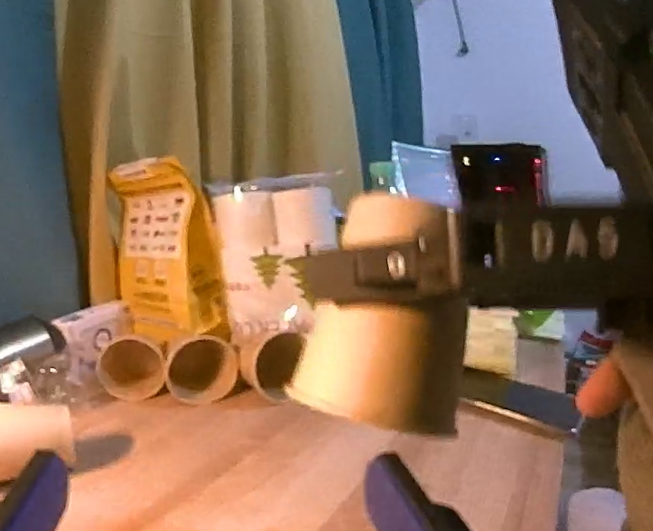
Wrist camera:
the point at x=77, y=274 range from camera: 0.566 m
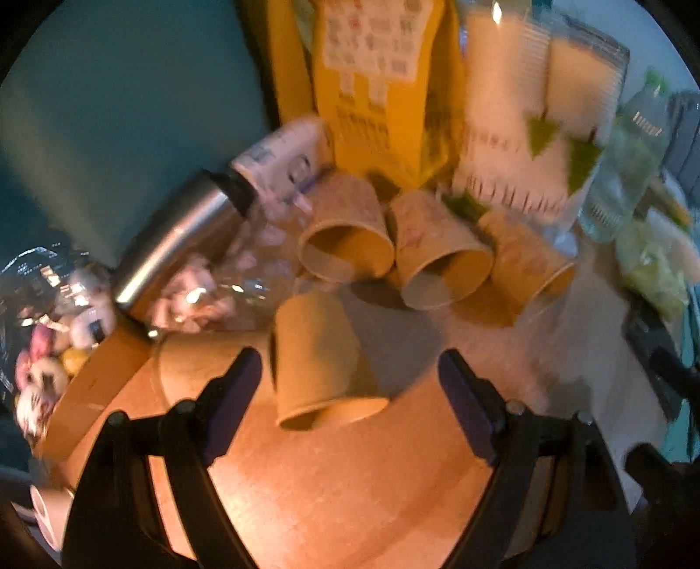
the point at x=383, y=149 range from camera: 0.231 m
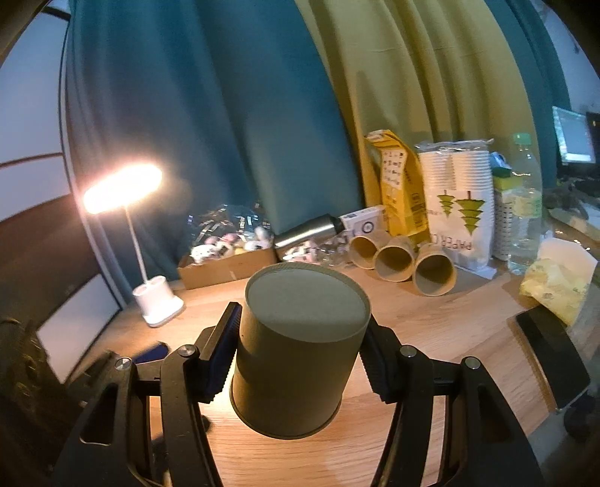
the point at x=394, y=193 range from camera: 0.456 m
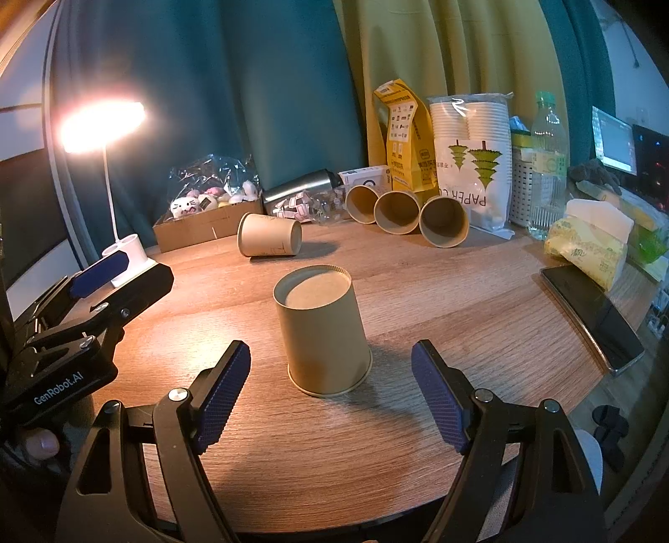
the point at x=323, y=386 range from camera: 0.171 m
